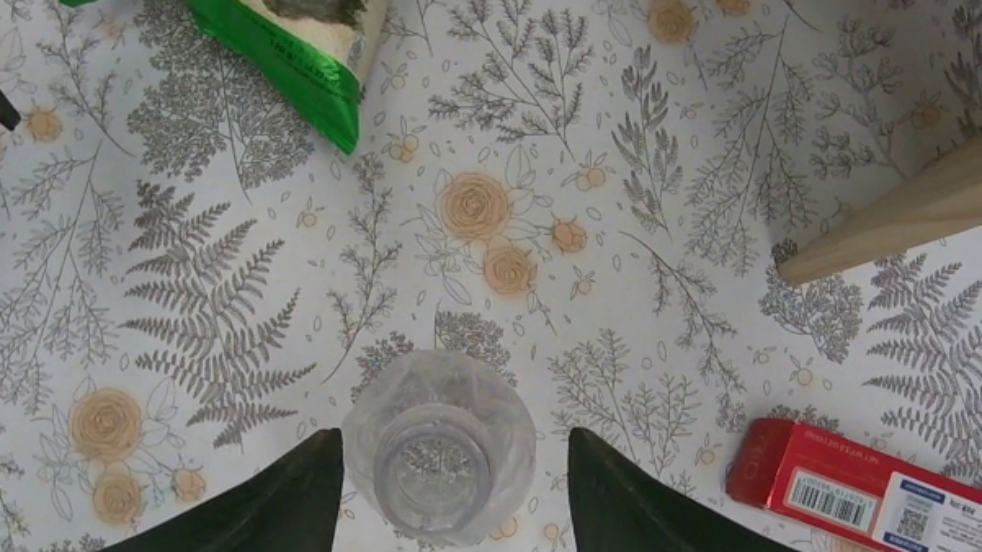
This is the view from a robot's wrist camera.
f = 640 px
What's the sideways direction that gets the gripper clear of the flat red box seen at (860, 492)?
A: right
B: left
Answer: B
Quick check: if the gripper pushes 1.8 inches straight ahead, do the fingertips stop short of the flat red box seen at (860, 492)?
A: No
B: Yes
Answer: B
